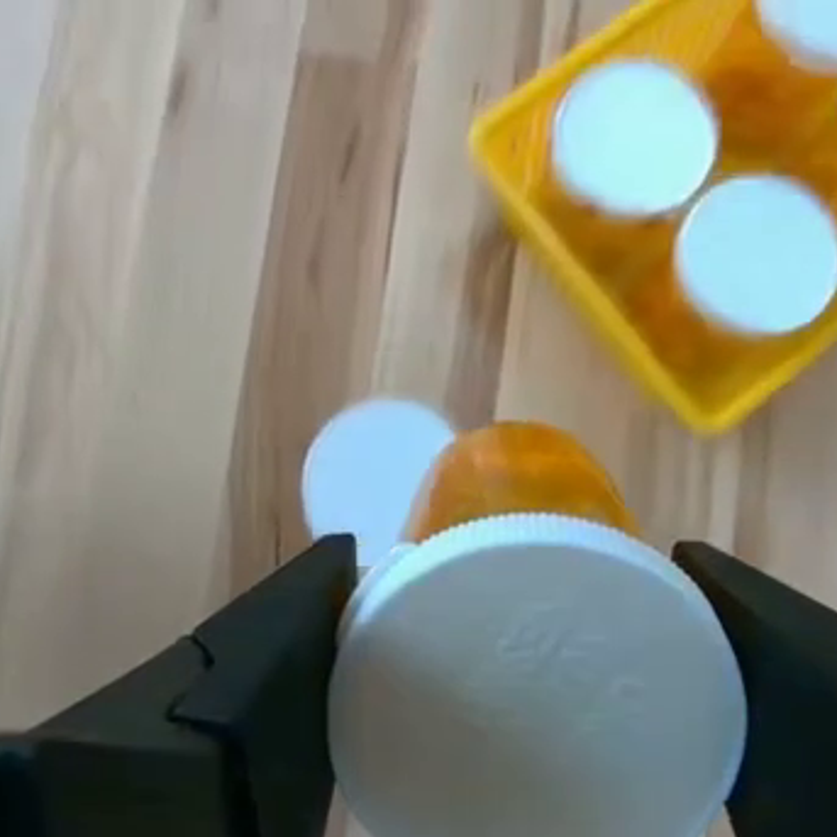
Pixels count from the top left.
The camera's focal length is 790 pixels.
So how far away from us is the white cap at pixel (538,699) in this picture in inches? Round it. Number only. 3
